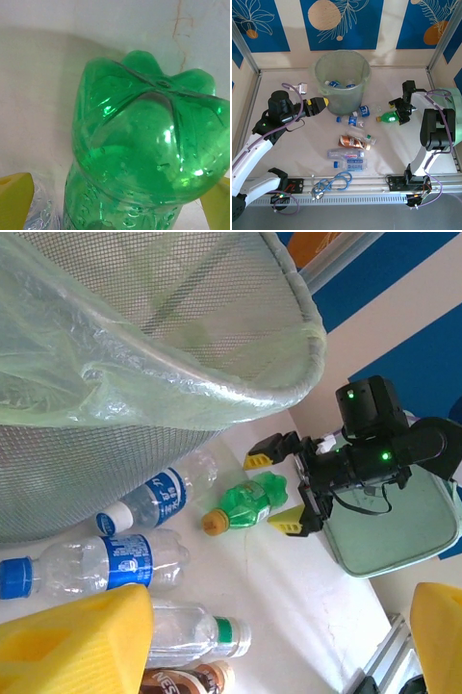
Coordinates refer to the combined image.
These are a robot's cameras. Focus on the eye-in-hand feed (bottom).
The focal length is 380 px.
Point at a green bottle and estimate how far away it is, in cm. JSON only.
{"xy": [253, 499], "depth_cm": 50.0}
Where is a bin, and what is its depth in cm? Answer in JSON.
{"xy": [160, 357], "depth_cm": 13.5}
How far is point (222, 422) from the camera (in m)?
0.19
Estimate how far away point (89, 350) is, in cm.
12.2
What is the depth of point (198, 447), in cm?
24.2
